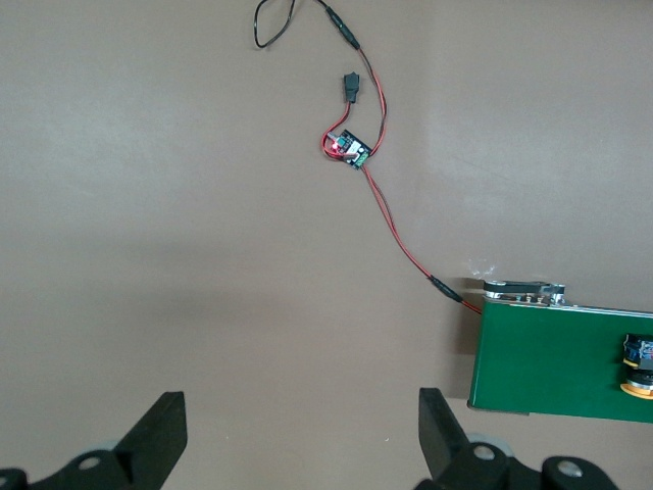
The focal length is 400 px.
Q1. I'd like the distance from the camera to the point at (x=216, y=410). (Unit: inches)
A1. About 24 in

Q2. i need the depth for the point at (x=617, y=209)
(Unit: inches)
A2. About 22 in

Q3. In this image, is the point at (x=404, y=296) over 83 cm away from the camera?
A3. No

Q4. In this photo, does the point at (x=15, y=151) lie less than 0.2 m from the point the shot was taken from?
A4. No

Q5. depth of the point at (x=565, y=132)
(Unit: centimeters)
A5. About 56 cm

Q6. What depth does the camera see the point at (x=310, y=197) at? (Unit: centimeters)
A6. About 57 cm

